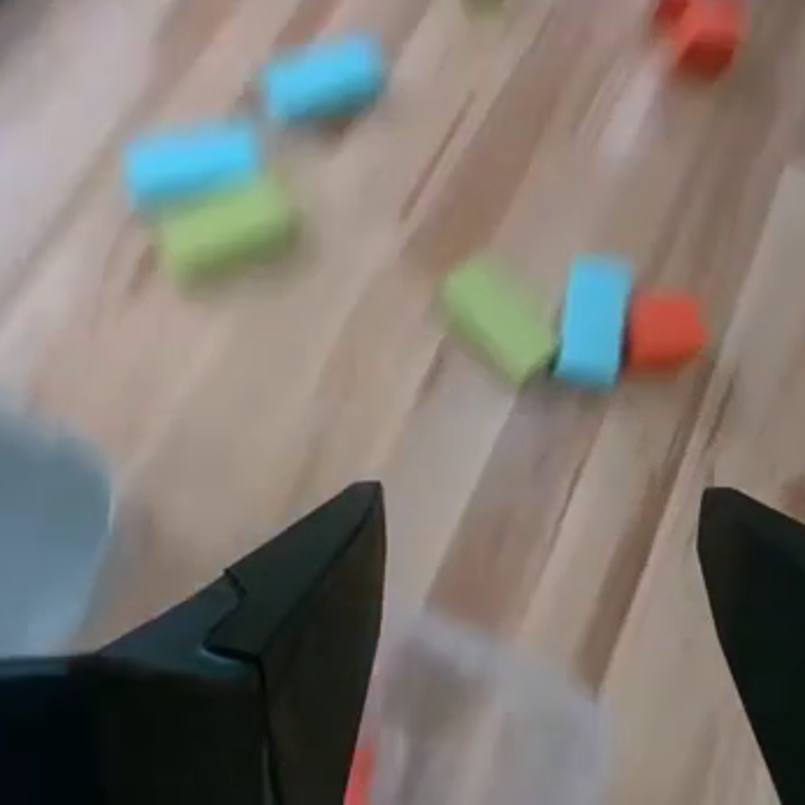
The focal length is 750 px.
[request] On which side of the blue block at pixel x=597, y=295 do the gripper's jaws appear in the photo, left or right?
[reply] left
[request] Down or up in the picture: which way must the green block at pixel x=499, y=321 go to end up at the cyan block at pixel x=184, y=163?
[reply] up
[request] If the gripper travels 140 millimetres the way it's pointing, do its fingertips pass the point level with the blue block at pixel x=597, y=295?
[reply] no
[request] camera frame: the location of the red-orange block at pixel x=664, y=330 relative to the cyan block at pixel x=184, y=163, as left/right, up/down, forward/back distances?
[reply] right 228 millimetres, down 79 millimetres, forward 6 millimetres
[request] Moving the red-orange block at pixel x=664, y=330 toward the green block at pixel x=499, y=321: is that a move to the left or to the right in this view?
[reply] left
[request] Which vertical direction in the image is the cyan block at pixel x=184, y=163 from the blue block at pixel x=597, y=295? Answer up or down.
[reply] up
